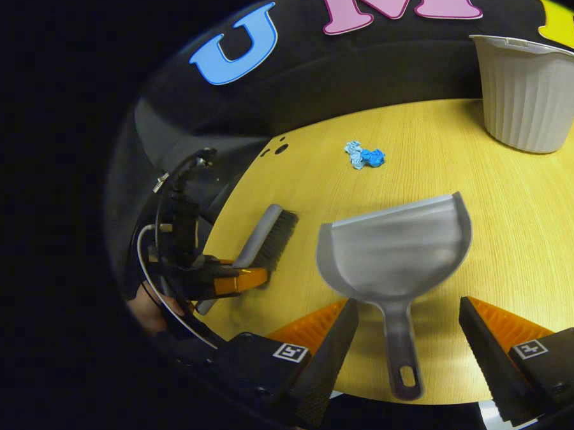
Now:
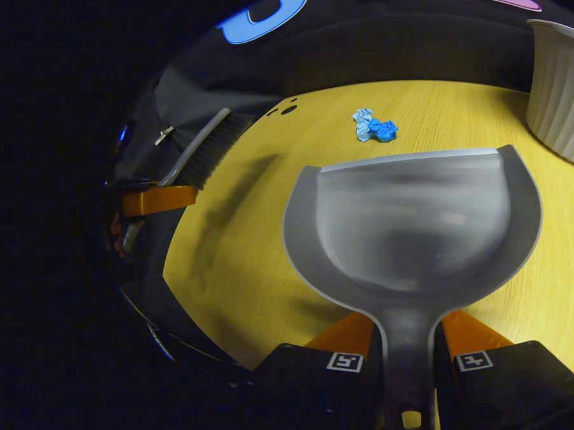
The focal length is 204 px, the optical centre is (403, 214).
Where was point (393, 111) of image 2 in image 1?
[376, 139]
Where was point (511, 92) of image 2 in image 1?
[470, 101]
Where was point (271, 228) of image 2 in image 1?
[301, 247]
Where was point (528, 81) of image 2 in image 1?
[479, 91]
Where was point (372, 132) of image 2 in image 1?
[364, 160]
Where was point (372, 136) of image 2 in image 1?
[365, 164]
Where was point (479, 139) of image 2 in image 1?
[450, 150]
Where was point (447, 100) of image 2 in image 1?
[418, 122]
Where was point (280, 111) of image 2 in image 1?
[273, 151]
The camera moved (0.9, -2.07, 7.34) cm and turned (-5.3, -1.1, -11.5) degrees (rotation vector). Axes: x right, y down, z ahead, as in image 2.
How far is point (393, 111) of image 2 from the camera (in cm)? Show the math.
Match in image 1: (376, 139)
Lens distortion: too large to triangulate
Depth by eye ≈ 32.5 cm
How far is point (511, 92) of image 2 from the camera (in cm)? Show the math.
Match in image 1: (470, 101)
Lens distortion: too large to triangulate
Depth by eye ≈ 34.8 cm
